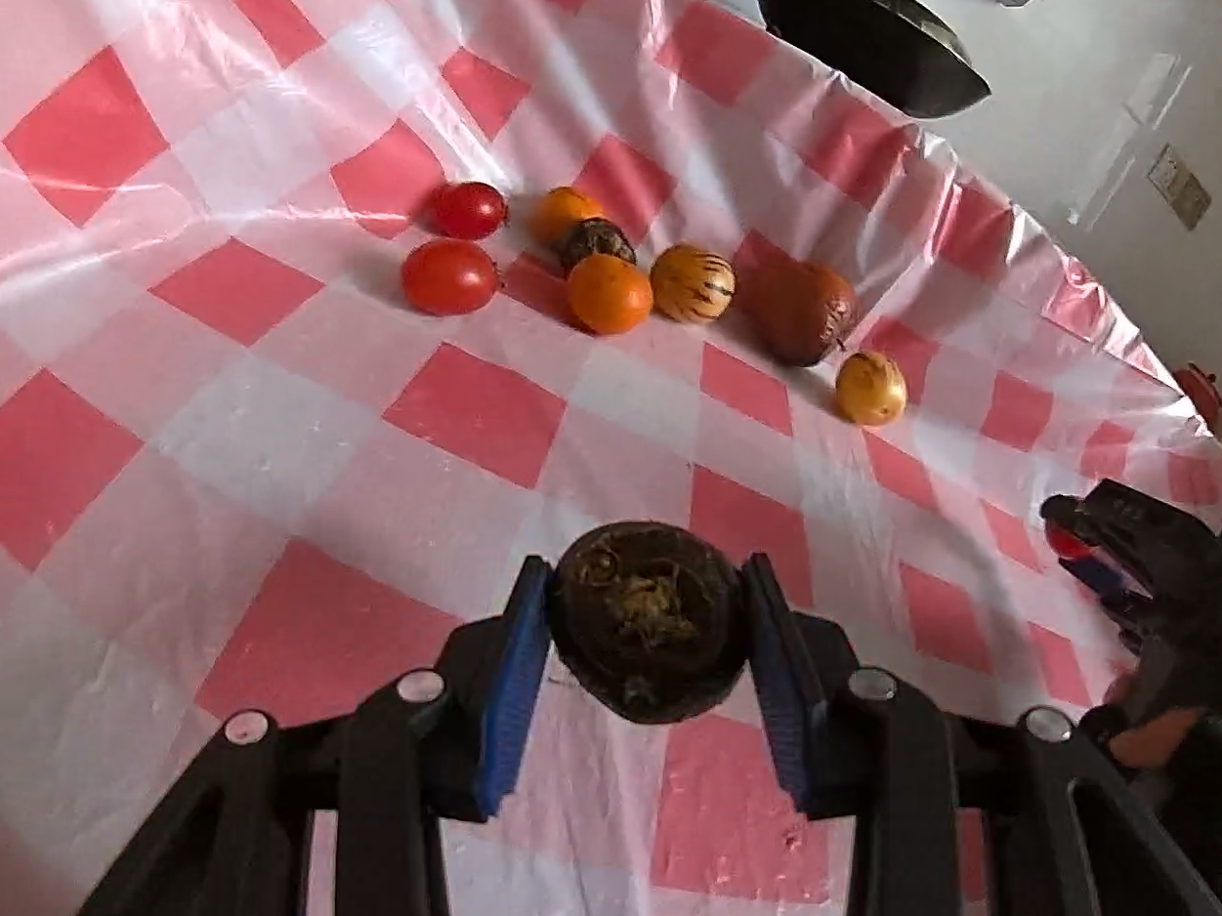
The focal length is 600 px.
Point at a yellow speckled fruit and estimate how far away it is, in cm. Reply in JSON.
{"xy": [868, 387], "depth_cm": 34.0}
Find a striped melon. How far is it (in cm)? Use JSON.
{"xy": [693, 282], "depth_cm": 31.9}
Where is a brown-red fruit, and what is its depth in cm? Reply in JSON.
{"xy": [797, 311], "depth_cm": 34.4}
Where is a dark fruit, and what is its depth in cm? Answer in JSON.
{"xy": [651, 623], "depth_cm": 9.8}
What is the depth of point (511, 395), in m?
0.23
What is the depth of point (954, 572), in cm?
29.0
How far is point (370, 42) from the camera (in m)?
0.24
